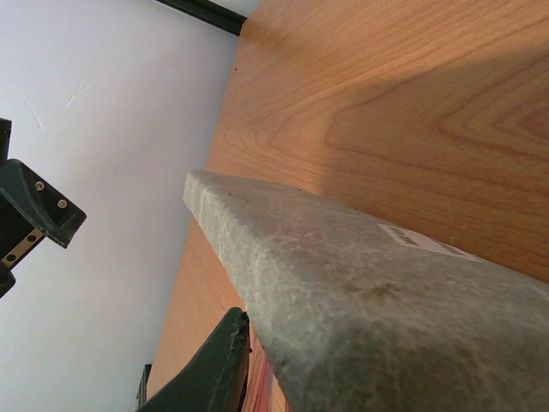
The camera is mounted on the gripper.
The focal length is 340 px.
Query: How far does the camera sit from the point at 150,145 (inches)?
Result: The point at 150,145 lies at roughly 25.4 in from the camera.
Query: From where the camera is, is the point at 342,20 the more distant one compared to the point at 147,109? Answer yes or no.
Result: No.
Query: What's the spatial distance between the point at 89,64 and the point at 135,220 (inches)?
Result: The direct distance between the point at 89,64 and the point at 135,220 works out to 11.5 in.
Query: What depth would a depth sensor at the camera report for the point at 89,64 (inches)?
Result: Seen from the camera, the point at 89,64 lies at a depth of 23.0 in.
